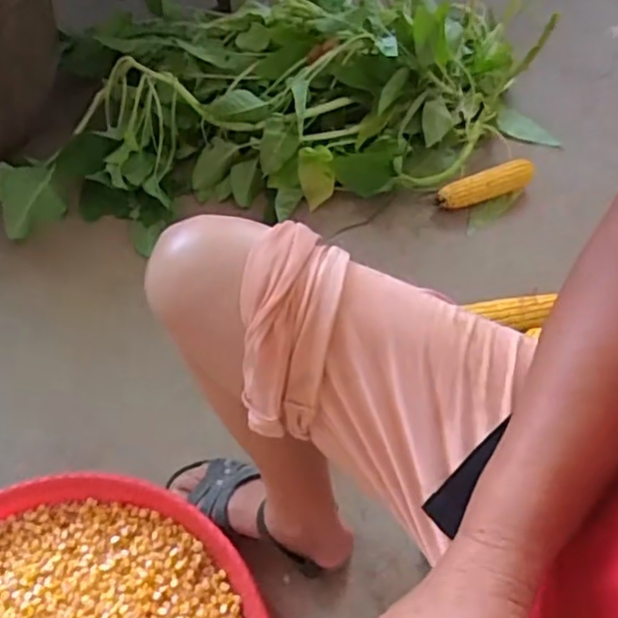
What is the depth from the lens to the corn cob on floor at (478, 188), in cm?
110.5
